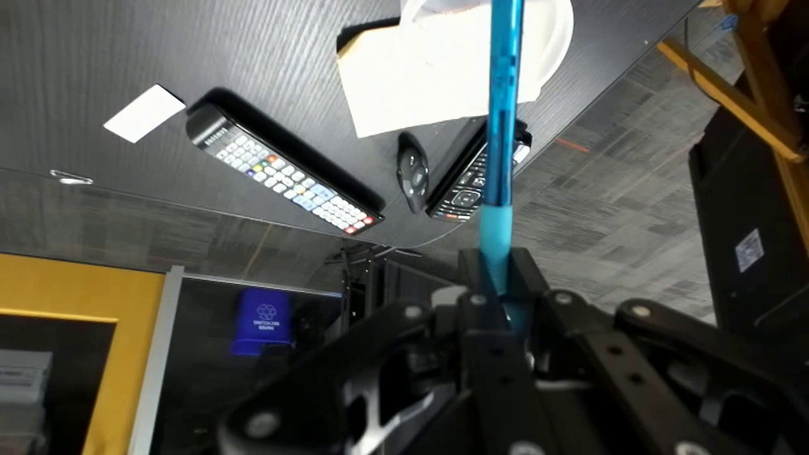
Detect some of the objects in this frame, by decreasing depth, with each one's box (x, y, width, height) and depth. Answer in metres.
blue recycling bin: [231, 288, 62, 68]; 2.528 m
yellow cabinet: [0, 255, 166, 200]; 2.257 m
black remote control: [427, 122, 105, 100]; 0.501 m
black remote control: [186, 104, 198, 131]; 0.386 m
white paper card: [104, 85, 81, 58]; 0.384 m

